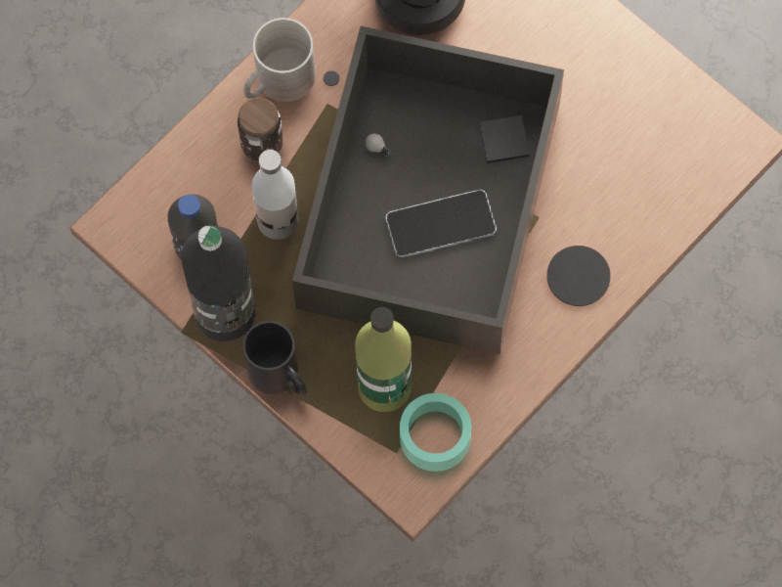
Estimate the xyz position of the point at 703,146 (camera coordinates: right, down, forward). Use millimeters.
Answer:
(456, -215, 4079)

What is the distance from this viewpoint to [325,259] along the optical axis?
13.193 ft

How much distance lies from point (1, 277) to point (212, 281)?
3.422 ft

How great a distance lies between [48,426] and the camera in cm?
462.6

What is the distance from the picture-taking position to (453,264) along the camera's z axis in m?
4.017

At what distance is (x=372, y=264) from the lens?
158.19 inches

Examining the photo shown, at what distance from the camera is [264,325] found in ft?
12.734

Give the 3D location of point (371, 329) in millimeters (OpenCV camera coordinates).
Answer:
(-25, 47, 3705)

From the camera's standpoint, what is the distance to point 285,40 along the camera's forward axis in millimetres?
4104

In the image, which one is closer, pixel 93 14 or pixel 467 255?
pixel 467 255

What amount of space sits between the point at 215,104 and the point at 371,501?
64.5 centimetres

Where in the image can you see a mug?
(272,359)

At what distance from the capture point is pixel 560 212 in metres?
4.046

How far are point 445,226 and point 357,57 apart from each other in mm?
274

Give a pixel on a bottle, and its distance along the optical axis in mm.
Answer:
(275, 198), 3895 mm

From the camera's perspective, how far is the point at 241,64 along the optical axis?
412.9cm

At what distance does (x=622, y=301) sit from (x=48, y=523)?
3.676 feet

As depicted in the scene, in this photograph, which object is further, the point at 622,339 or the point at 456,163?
the point at 622,339
